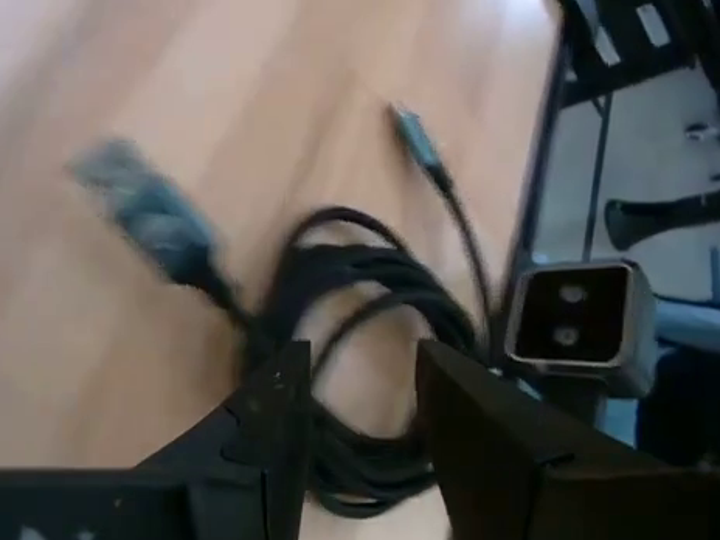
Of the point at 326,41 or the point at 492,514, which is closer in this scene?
the point at 492,514

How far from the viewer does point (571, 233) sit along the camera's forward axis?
1.699 m

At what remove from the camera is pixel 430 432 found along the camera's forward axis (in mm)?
96

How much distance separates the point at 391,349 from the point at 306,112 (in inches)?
3.41

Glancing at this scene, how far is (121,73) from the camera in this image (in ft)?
0.397

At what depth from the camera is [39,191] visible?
105 millimetres

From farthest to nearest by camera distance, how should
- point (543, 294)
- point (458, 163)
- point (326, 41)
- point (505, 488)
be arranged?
point (458, 163), point (543, 294), point (326, 41), point (505, 488)

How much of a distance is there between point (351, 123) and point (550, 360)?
0.112 m

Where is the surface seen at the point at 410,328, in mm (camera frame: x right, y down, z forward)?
(18, 22, 190)

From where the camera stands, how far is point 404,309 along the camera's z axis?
188 millimetres

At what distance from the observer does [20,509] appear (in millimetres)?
33

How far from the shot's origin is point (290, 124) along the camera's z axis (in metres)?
0.158

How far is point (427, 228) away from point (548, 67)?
16.5 cm

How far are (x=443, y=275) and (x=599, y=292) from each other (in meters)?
0.057

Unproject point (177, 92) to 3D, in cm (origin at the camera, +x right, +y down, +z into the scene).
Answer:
(-4.9, -4.8, 13.1)

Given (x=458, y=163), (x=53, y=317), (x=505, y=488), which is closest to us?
(x=505, y=488)

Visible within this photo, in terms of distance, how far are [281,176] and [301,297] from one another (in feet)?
0.124

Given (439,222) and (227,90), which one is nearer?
(227,90)

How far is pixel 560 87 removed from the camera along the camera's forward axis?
0.993ft

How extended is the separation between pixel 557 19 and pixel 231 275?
284mm

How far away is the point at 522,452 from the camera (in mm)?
63

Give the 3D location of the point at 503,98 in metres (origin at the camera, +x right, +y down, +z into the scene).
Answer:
(0.071, -0.086, 0.260)

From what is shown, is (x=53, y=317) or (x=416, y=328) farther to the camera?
(x=416, y=328)
